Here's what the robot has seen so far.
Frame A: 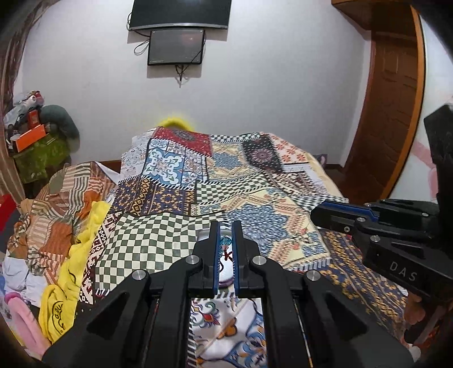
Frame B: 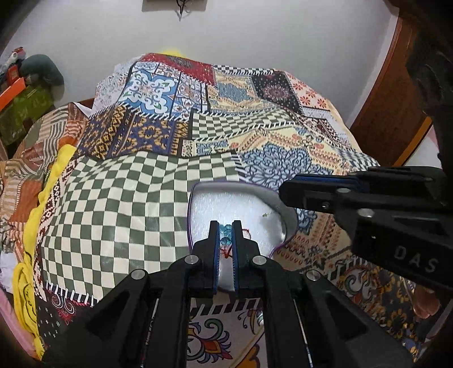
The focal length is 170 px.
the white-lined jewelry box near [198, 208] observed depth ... 15 cm
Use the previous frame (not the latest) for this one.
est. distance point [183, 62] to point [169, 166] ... 95 cm
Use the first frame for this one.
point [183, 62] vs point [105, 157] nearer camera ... Point [183, 62]
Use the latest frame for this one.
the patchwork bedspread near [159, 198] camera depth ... 17 cm
